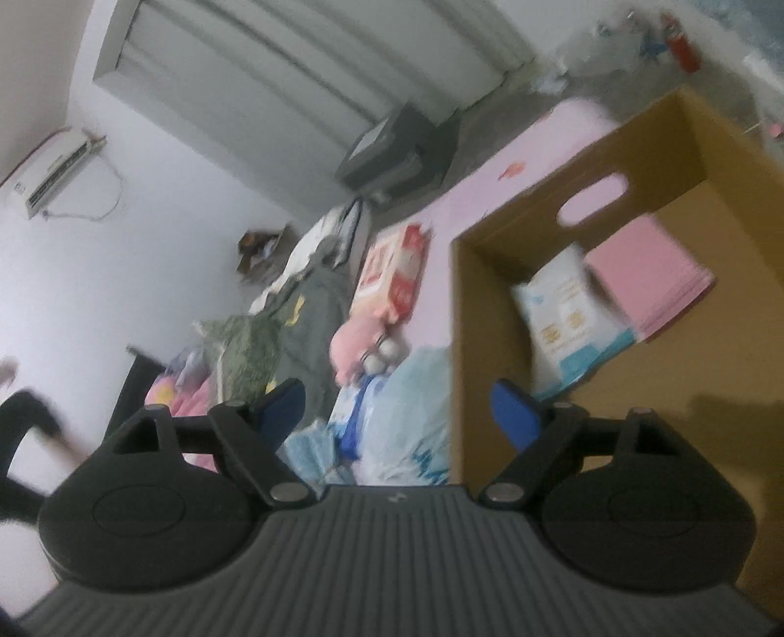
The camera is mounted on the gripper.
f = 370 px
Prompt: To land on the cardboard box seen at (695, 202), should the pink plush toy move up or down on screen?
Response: Up

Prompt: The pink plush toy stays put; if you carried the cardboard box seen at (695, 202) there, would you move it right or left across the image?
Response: Left

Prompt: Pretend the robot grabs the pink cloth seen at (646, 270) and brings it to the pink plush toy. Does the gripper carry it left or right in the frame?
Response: Left

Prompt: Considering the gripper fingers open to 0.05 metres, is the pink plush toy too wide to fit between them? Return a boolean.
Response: True

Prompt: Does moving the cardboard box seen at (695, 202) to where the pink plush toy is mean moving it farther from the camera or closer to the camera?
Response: Farther

